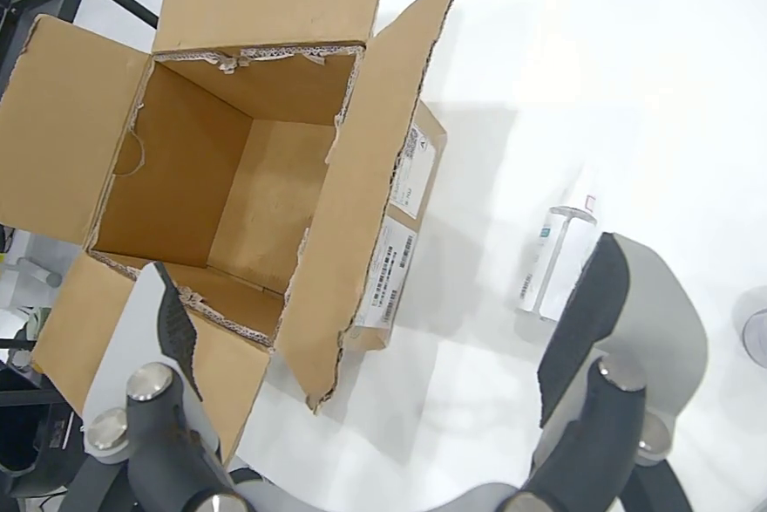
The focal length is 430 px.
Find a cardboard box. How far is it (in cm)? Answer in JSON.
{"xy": [262, 158], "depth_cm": 55.9}
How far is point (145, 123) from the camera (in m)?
0.477
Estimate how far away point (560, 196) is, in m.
0.377
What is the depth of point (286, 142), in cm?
54.2
